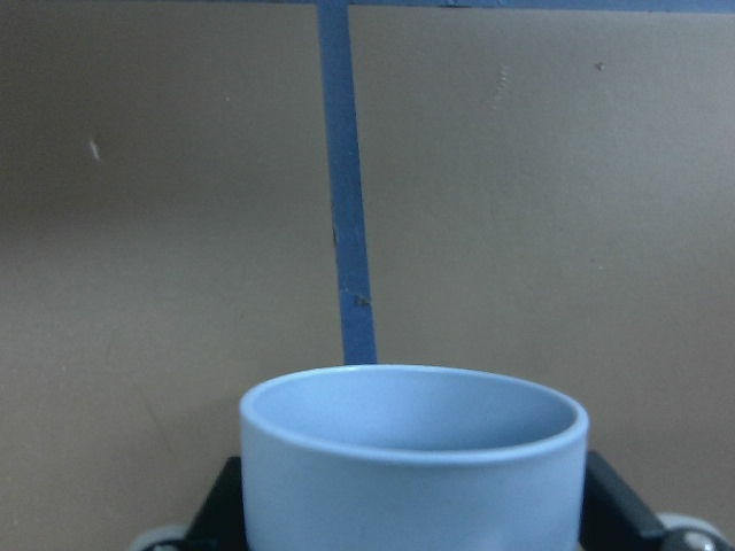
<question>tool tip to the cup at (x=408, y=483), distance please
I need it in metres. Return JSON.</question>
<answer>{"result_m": 0.067}</answer>
